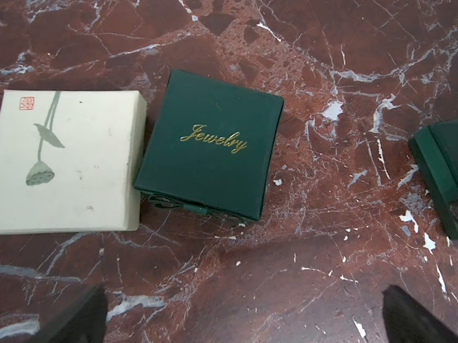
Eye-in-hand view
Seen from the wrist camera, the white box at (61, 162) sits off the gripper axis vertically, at 0.1 cm up.
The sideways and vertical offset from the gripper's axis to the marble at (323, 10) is 7.5 cm right and 7.9 cm up.
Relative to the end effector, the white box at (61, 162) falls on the left.
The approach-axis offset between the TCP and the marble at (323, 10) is 23.3 cm.
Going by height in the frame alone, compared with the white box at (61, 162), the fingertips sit lower.
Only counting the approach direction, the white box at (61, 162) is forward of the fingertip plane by 8.9 cm.
